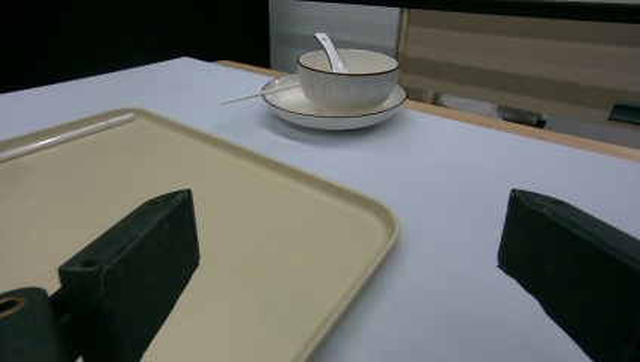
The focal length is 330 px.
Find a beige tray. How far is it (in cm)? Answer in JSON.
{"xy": [299, 236], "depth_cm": 22.8}
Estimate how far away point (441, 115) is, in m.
0.485
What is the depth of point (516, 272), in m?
0.094
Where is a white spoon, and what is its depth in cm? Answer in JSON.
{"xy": [328, 44], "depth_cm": 40.5}
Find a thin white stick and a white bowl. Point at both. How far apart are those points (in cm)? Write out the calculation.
Thin white stick: pixel (126, 118), depth ≈ 38.8 cm
White bowl: pixel (358, 89), depth ≈ 33.3 cm
Difference across the image ≈ 27.1 cm
Depth difference = 38.8 - 33.3 = 5.5 cm
Total distance = √(difference across the image² + depth difference²) = √(27.1² + 5.5²) = 27.7 cm
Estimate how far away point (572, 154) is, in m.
0.335
